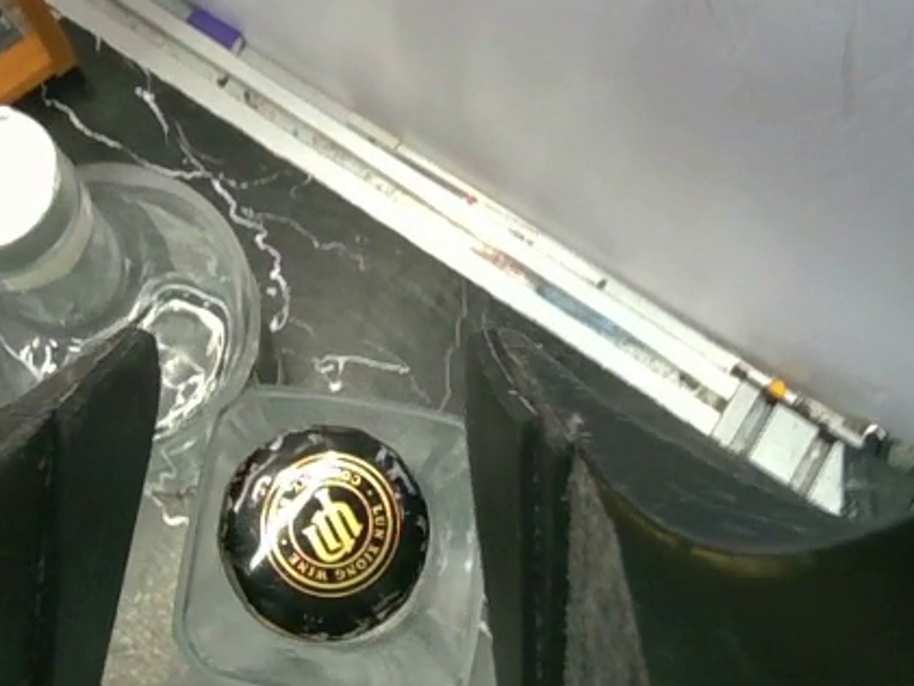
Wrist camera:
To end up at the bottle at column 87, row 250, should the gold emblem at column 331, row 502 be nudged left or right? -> Left
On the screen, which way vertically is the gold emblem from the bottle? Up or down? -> Down
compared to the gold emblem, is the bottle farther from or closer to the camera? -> Farther
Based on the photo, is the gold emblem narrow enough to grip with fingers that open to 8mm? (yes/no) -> No
